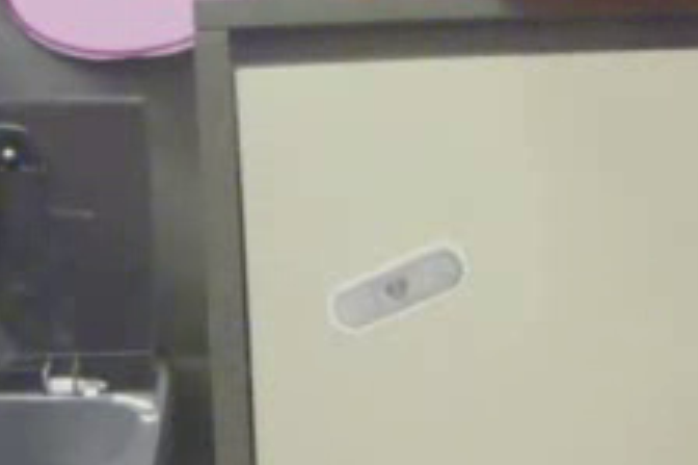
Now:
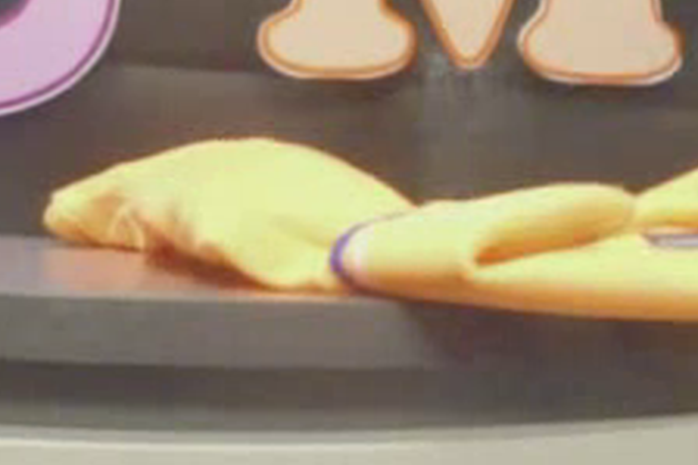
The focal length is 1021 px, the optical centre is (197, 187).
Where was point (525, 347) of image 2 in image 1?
[563, 12]
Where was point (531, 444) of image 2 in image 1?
[577, 62]
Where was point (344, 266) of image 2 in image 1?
out of view
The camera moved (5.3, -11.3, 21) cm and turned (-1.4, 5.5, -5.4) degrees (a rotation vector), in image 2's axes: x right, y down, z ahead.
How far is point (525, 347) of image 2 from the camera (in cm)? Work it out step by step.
Same point in image 1: (563, 12)
Lens distortion: too large to triangulate
Estimated depth ≈ 18.7 cm
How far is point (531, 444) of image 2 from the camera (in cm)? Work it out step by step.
Same point in image 1: (577, 62)
Lens distortion: too large to triangulate
Estimated depth ≈ 19.0 cm
